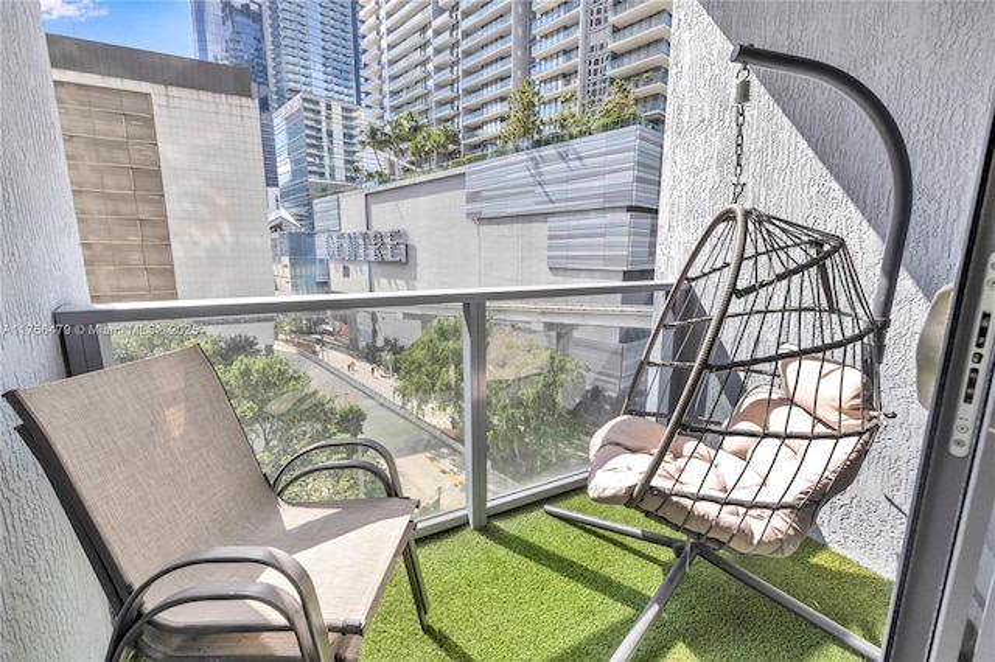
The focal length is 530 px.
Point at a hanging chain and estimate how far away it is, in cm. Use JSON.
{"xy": [739, 131], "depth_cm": 168.9}
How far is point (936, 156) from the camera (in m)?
1.559
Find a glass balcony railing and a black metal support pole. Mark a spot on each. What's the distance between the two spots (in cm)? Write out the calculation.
Glass balcony railing: at (406, 373), depth ≈ 191.0 cm
Black metal support pole: at (891, 148), depth ≈ 149.5 cm
Offset across the image ≈ 158.0 cm
Depth offset = 191.0 - 149.5 = 41.5 cm
Straight-line distance = √(offset across the image² + depth offset²) = √(158.0² + 41.5²) = 163.4 cm
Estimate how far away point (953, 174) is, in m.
1.528
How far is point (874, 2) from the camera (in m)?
1.659
